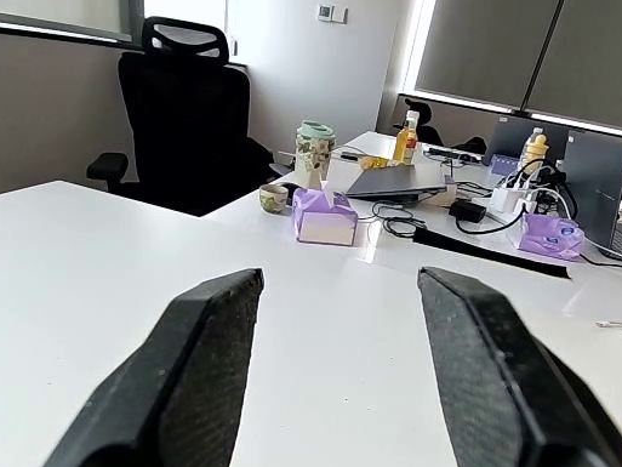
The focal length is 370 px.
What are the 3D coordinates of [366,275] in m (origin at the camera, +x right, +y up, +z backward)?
(0.081, -0.062, -0.526)

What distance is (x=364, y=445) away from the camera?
0.273 m

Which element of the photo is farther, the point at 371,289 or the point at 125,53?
the point at 125,53

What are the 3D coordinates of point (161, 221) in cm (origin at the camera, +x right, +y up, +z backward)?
(-23.2, 1.8, -59.1)

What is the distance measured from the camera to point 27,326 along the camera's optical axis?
342 mm

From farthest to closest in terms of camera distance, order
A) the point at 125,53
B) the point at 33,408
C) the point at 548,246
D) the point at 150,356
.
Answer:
the point at 125,53 → the point at 548,246 → the point at 33,408 → the point at 150,356

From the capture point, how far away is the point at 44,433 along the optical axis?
25.1 centimetres

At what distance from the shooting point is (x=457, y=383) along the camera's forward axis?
71 millimetres

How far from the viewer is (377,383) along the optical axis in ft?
1.098

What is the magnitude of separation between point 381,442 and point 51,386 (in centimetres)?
25.7

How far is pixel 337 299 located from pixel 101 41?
1.425 metres

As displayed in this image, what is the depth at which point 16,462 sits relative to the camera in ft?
0.759

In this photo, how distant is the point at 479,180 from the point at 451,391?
134.5 cm

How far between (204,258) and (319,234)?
187mm

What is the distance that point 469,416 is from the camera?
0.212 ft

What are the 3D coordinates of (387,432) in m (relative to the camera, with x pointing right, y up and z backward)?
(0.062, -0.161, -0.286)

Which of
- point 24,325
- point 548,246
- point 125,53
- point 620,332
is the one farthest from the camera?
point 125,53

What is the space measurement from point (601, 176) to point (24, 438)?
1.026m

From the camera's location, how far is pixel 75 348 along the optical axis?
1.070 ft

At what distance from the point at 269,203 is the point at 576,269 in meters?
0.596

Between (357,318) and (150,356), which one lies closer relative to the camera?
(150,356)

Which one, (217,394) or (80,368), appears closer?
(217,394)

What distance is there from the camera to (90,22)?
1.485 metres
